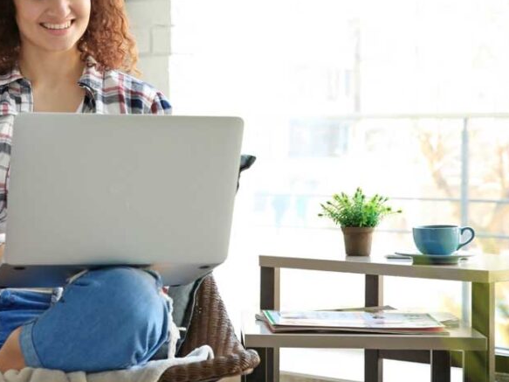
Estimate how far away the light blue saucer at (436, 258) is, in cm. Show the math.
Edge pixels: (388, 257), (471, 257)
Real span ≈ 16.9 cm
Span in pixels = 471 - 388 = 83 px
Focal length ≈ 1140 px
Distance from the camera = focal length · real span / span in pixels = 1140 · 16.9 / 83 = 232.1 cm
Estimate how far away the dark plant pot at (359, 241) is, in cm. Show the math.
Edge pixels: (341, 231), (374, 231)
Real span ≈ 7.3 cm
Span in pixels = 374 - 341 = 33 px
Distance from the camera = focal length · real span / span in pixels = 1140 · 7.3 / 33 = 252.2 cm
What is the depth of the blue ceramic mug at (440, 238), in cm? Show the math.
Edge pixels: (412, 236), (475, 236)
Real span ≈ 12.8 cm
Span in pixels = 475 - 412 = 63 px
Distance from the camera = focal length · real span / span in pixels = 1140 · 12.8 / 63 = 231.6 cm
